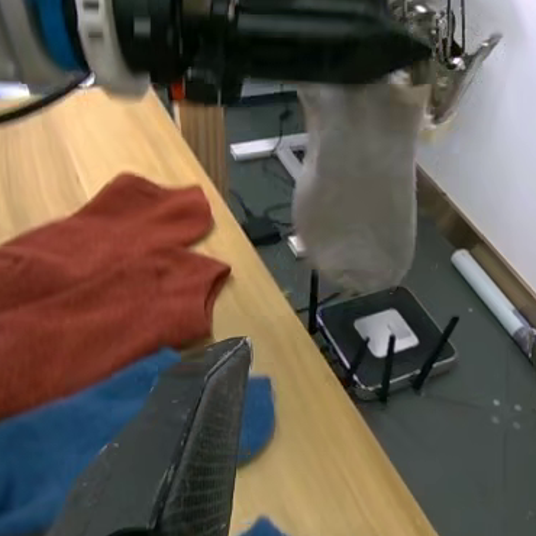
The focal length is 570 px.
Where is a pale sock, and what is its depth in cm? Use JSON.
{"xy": [361, 115], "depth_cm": 26.3}
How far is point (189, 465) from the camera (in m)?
0.067
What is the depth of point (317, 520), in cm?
30.0
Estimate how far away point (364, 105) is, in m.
0.258
